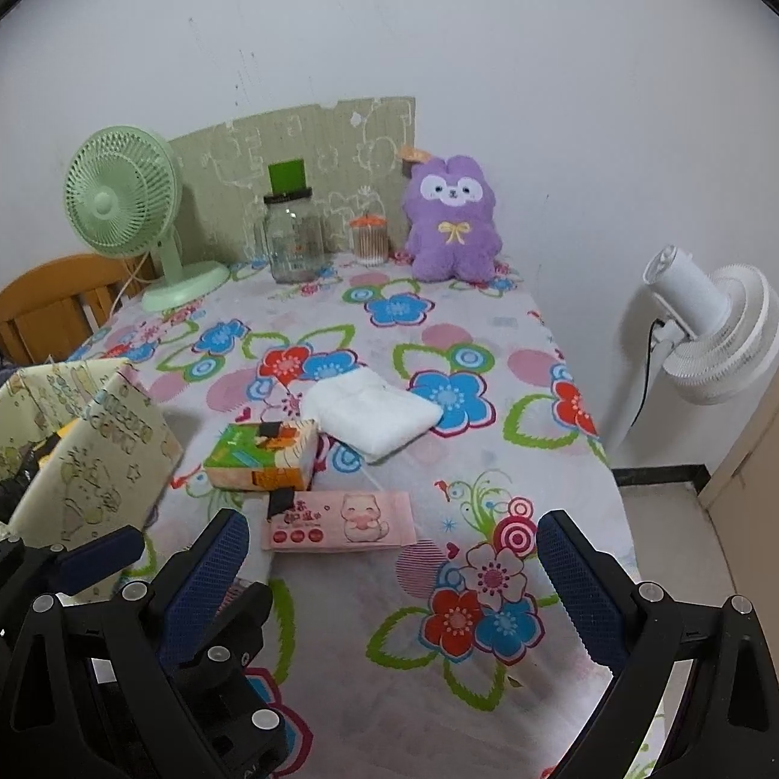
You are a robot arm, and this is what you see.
Sweeping the pink pouch seen at (319, 520) away from the purple plush seen at (449, 198) means moving it which way in the image, right or left?
Left

Would the purple plush seen at (449, 198) fit inside a box that only just holds the white cloth seen at (376, 417)?
No

Suppose the pink pouch seen at (319, 520) is pushed on its left side, camera view. Does it slide toward the purple plush seen at (449, 198)?
Yes

When grasped by the same hand, would the purple plush seen at (449, 198) stick out less far from the fingers than the white cloth seen at (376, 417)?
No

If the only one of the purple plush seen at (449, 198) and the pink pouch seen at (319, 520) left unmoved is the one nearest the lens, is the pink pouch seen at (319, 520) left unmoved?
Yes

A rope from the camera is just long enough to reach the purple plush seen at (449, 198). Would it reach the pink pouch seen at (319, 520) too?
Yes

